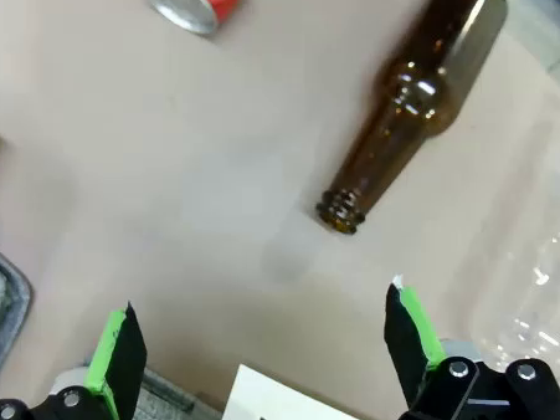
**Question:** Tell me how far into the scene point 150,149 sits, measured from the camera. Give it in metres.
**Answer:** about 0.249 metres

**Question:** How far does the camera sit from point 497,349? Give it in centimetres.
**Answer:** about 28.1 centimetres

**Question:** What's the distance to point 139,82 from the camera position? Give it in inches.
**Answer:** about 9.9 inches

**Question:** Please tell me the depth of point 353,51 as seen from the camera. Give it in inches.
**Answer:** about 11.1 inches

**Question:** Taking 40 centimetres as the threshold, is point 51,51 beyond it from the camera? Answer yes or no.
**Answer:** no

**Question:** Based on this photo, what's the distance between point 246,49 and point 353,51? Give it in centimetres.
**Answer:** about 7.1 centimetres

